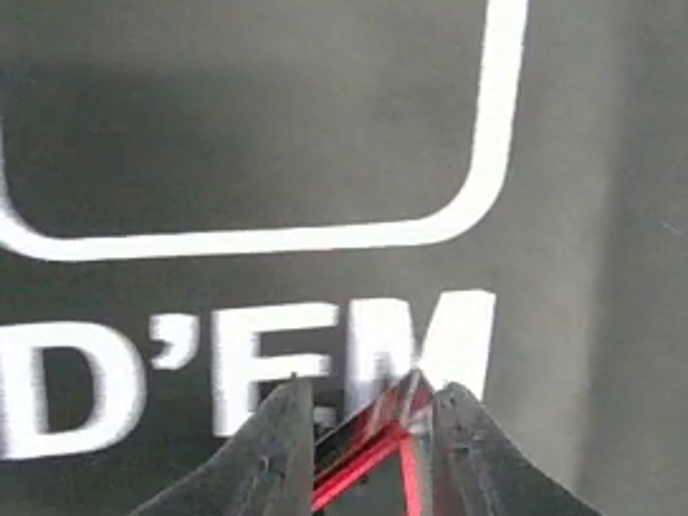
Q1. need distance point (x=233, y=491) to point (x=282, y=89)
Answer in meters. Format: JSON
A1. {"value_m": 0.055}

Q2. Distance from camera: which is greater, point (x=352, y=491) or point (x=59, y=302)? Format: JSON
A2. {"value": "point (x=352, y=491)"}

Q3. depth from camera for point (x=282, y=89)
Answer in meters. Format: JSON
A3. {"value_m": 0.131}

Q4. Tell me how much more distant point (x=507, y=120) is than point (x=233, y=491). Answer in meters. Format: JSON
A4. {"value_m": 0.042}

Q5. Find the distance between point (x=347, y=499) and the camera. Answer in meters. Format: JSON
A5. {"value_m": 0.160}

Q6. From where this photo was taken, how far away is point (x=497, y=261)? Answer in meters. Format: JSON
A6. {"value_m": 0.151}

